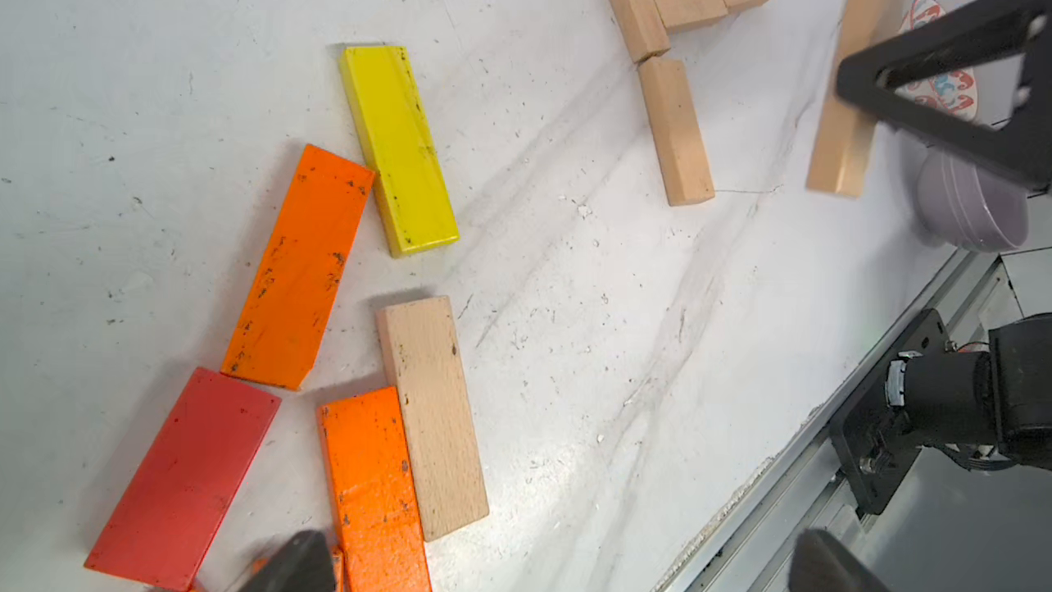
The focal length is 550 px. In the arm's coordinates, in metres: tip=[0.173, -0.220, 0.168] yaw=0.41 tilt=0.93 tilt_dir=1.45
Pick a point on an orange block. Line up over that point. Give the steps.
Orange block: pixel (377, 524)
Going straight down, the gripper lands at: (339, 482)
Offset right in the picture ≈ 0.016 m
Offset up in the picture ≈ -0.014 m
Picture right, in the arm's axes = (cos(yaw), sin(yaw)) = (cos(0.41), sin(0.41)) = (0.917, 0.399)
Picture up, in the arm's axes = (-sin(yaw), cos(yaw)) = (-0.399, 0.917)
Move = offset right * picture right + offset up * picture up = 0.016 * (0.917, 0.399) + (-0.014) * (-0.399, 0.917) = (0.020, -0.006) m
Target = tip + move = (0.173, -0.220) + (0.020, -0.006) = (0.193, -0.226) m
Length of the move = sqrt(0.020^2 + (-0.006)^2) = 0.021 m
Lined up already (within 0.02 m)? 0.021 >= 0.02, so no
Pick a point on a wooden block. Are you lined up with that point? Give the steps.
Wooden block: pixel (278, 333)
Going straight down, the gripper lands at: (339, 482)
Offset right in the picture ≈ -0.026 m
Offset up in the picture ≈ 0.050 m
Picture right, in the arm's axes = (cos(yaw), sin(yaw)) = (cos(0.41), sin(0.41)) = (0.917, 0.399)
Picture up, in the arm's axes = (-sin(yaw), cos(yaw)) = (-0.399, 0.917)
Move = offset right * picture right + offset up * picture up = -0.026 * (0.917, 0.399) + 0.050 * (-0.399, 0.917) = (-0.044, 0.035) m
Target = tip + move = (0.173, -0.220) + (-0.044, 0.035) = (0.129, -0.185) m
Length of the move = sqrt((-0.044)^2 + 0.035^2) = 0.056 m
Lined up (within 0.02 m)? 0.056 >= 0.02, so no
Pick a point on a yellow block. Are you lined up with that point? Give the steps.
Yellow block: pixel (377, 70)
Going straight down, the gripper lands at: (339, 482)
Offset right in the picture ≈ -0.001 m
Offset up in the picture ≈ 0.161 m
Picture right, in the arm's axes = (cos(yaw), sin(yaw)) = (cos(0.41), sin(0.41)) = (0.917, 0.399)
Picture up, in the arm's axes = (-sin(yaw), cos(yaw)) = (-0.399, 0.917)
Move = offset right * picture right + offset up * picture up = -0.001 * (0.917, 0.399) + 0.161 * (-0.399, 0.917) = (-0.065, 0.147) m
Target = tip + move = (0.173, -0.220) + (-0.065, 0.147) = (0.108, -0.073) m
Length of the move = sqrt((-0.065)^2 + 0.147^2) = 0.161 m
Lined up (within 0.02 m)? 0.161 >= 0.02, so no
